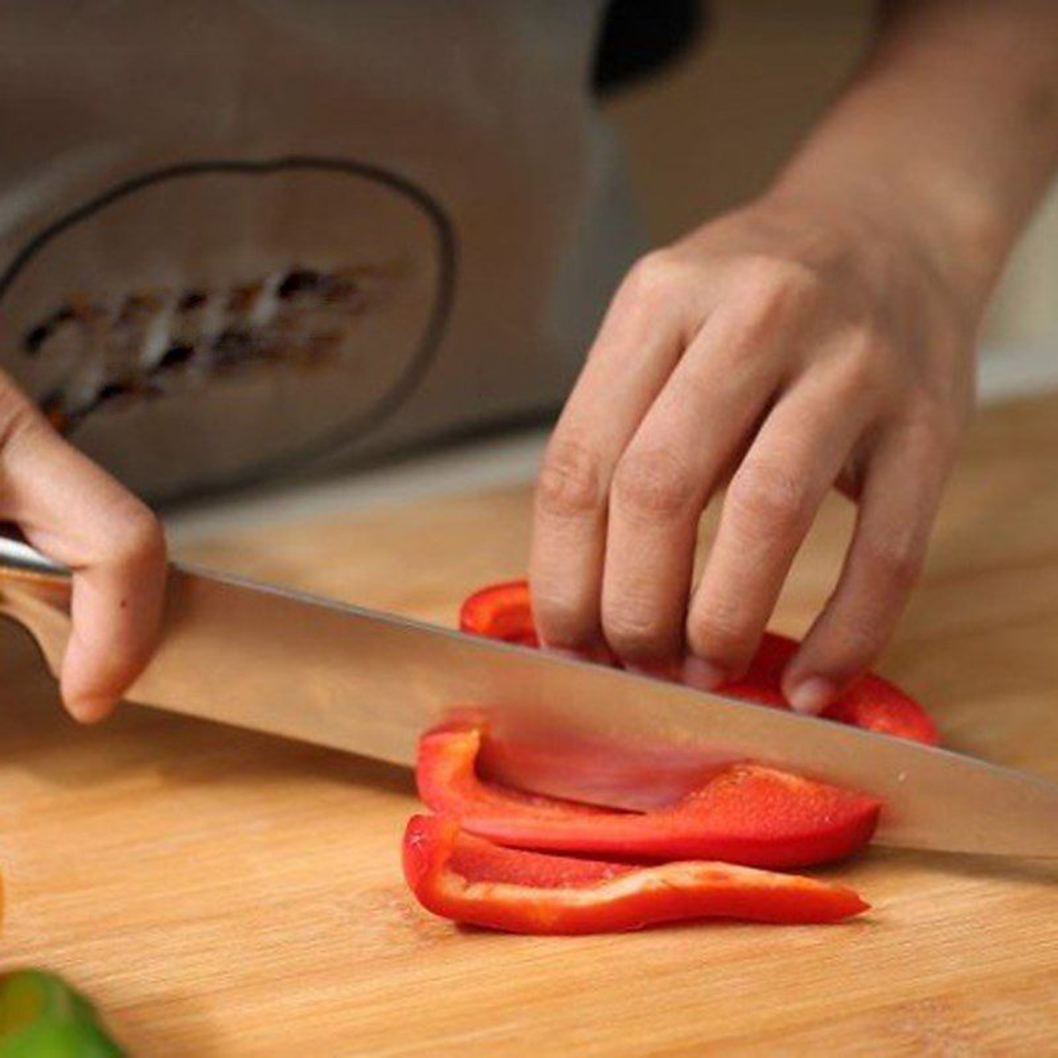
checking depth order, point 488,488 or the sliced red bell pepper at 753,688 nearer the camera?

The sliced red bell pepper at 753,688 is in front.

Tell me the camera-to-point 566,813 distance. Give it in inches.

26.5 in from the camera.

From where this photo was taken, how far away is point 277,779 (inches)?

Estimated at 27.4 in.

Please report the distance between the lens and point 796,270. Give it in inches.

Its depth is about 27.0 in.

